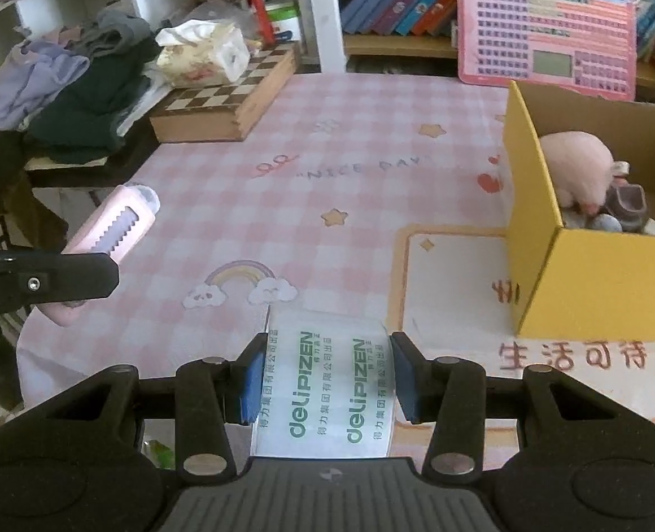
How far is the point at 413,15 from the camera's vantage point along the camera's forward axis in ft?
2.100

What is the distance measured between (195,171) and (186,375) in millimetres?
468

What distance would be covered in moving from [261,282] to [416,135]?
283mm

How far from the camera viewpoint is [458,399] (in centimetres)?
8.1

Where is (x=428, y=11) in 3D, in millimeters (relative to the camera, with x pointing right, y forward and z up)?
(179, 627, 444)

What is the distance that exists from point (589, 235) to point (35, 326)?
19.45 inches

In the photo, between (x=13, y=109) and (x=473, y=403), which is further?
(x=13, y=109)

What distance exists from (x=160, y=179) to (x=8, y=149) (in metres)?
0.363

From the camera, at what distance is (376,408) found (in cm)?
11.8

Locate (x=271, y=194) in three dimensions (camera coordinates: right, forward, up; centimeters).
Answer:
(-6.2, 46.1, 7.9)

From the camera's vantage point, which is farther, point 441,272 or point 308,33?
point 308,33

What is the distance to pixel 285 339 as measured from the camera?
130 mm

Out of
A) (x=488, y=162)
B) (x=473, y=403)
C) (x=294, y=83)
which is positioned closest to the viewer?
(x=473, y=403)

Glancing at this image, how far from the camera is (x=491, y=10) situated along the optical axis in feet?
1.776

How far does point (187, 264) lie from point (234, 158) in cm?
18.3

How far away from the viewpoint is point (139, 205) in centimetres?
17.4

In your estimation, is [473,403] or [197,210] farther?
[197,210]

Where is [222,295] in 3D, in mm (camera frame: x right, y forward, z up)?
(-94, 371, -27)

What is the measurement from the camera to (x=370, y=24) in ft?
2.211

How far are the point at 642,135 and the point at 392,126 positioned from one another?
1.045 feet

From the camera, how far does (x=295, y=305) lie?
0.356 m

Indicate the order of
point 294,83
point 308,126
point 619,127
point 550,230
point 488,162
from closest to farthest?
point 550,230 < point 619,127 < point 488,162 < point 308,126 < point 294,83

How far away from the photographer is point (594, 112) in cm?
34.6
